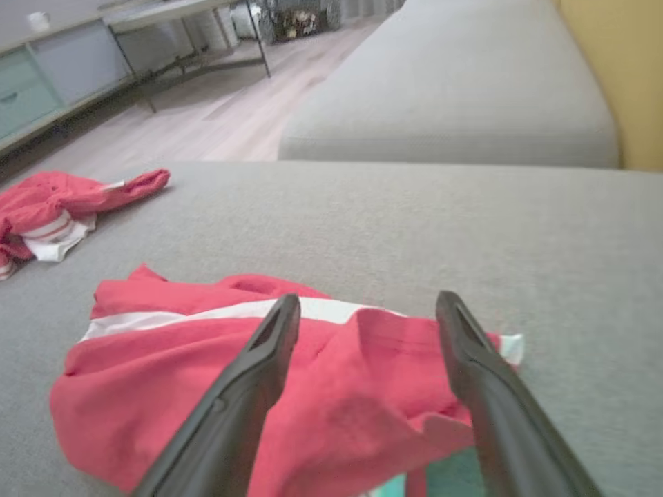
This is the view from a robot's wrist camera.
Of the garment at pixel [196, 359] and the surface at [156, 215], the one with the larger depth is the surface at [156, 215].
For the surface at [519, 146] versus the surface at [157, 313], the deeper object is the surface at [519, 146].
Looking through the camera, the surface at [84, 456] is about 18 centimetres away.
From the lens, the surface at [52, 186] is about 44 centimetres away.
